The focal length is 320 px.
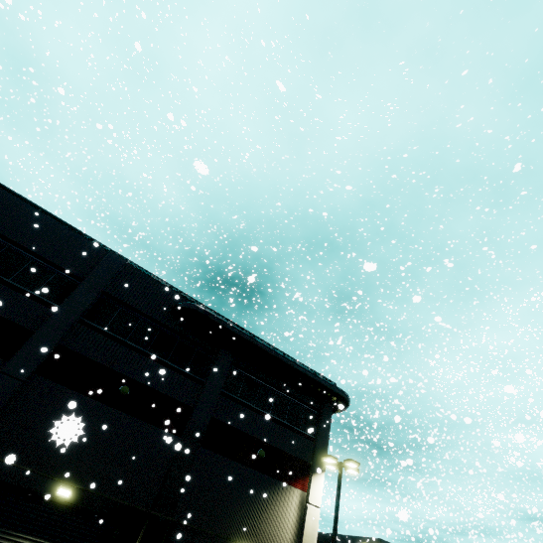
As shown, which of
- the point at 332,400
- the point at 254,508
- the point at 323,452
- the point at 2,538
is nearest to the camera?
the point at 2,538

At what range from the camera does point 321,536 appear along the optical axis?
4688 cm

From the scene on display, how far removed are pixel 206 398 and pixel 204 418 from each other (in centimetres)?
98

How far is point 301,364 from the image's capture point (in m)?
21.7

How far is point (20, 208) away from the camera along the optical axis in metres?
16.9

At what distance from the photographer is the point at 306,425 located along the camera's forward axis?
19868 mm

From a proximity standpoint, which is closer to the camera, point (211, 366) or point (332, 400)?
point (211, 366)

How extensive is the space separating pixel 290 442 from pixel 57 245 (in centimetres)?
1673

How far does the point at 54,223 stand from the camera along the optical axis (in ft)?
57.2

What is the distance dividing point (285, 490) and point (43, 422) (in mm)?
12167

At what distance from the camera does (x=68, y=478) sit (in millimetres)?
12750

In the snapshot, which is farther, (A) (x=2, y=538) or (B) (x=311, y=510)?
(B) (x=311, y=510)

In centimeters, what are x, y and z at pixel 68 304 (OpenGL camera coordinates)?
(-962, -162, -1568)

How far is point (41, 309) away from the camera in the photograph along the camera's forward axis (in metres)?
15.2

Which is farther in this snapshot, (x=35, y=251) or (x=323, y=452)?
(x=323, y=452)

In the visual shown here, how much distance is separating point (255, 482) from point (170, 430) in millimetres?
5332

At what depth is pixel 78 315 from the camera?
51.4 feet

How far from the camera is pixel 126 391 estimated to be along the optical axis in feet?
49.8

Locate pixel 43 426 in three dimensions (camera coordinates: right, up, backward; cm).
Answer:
(-912, -626, -1314)

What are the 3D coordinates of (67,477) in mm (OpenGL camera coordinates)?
(-7974, -8132, -12731)

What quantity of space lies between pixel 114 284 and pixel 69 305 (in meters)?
2.41

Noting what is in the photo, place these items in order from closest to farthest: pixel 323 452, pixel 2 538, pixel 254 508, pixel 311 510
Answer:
pixel 2 538
pixel 254 508
pixel 311 510
pixel 323 452

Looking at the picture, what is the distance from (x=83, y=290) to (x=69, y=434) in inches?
673
